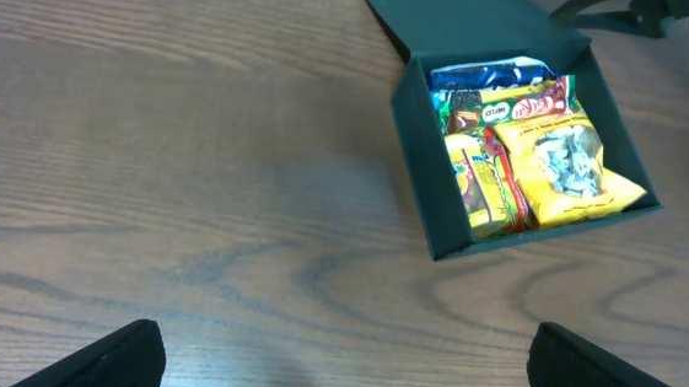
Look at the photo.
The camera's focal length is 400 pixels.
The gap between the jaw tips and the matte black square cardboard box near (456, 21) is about 443 millimetres.
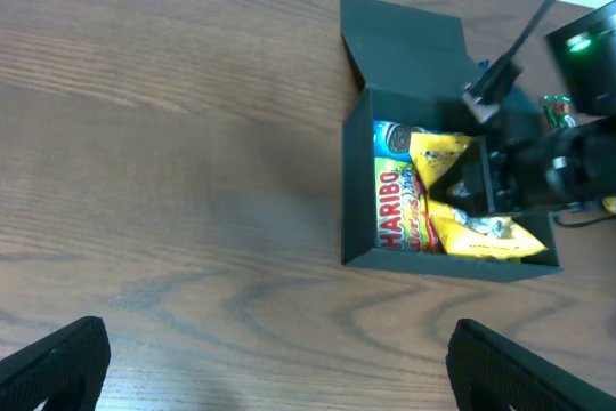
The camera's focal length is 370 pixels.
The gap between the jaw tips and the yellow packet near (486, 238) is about 343 millimetres.
